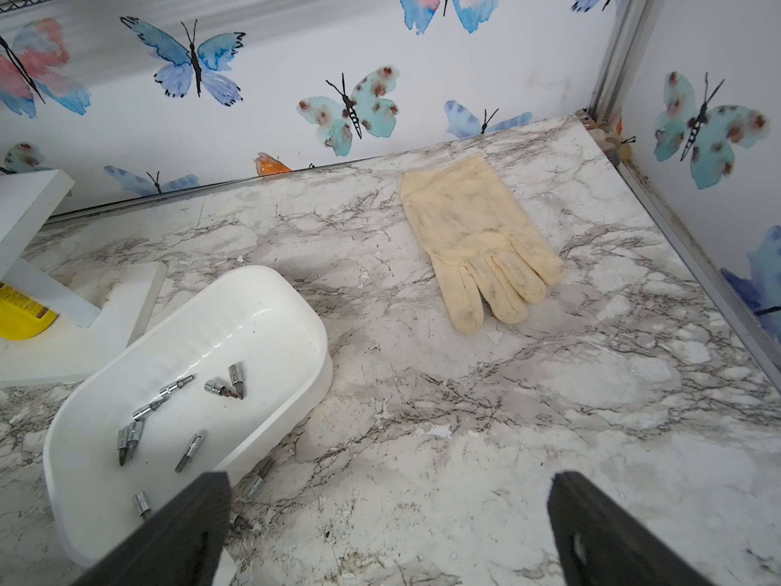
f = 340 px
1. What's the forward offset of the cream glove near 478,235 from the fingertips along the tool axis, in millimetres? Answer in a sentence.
Only counting the approach direction, the cream glove near 478,235 is forward of the fingertip plane by 333 mm.
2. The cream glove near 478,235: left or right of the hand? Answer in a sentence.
The cream glove near 478,235 is positioned to the gripper's right.
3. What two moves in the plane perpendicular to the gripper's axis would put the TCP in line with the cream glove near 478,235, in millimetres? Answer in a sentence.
It's 112 mm to the right and 29 mm down in the gripper's frame.
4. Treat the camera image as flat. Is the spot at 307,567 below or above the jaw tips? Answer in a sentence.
The spot at 307,567 appears below the jaw tips in the camera image.
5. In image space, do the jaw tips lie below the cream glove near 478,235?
Yes.
